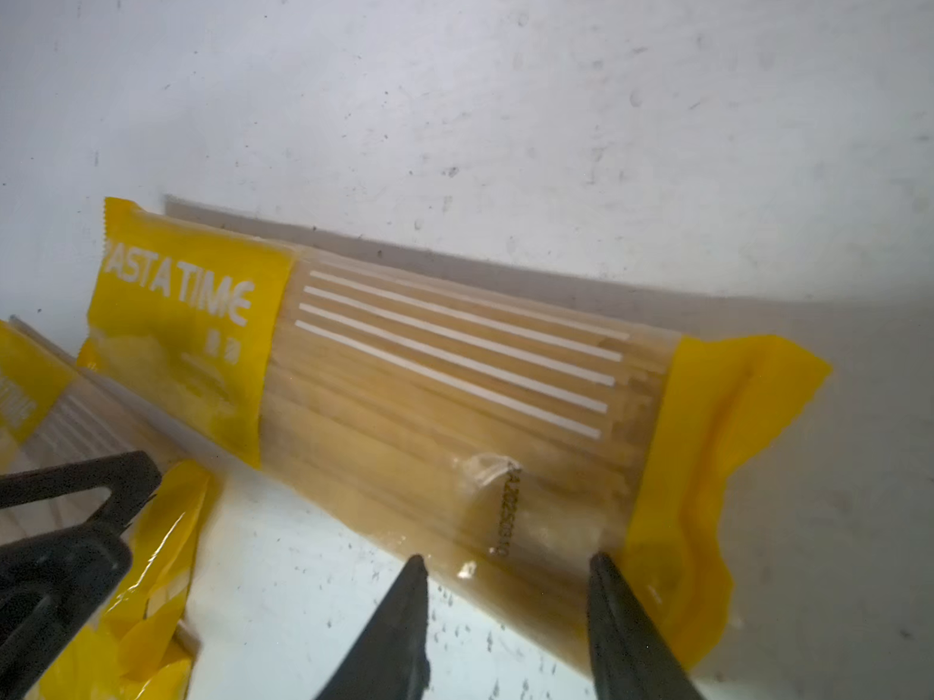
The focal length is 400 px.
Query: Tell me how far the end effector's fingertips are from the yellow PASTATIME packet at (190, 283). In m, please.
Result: 0.17m
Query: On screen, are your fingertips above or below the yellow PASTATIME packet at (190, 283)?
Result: below
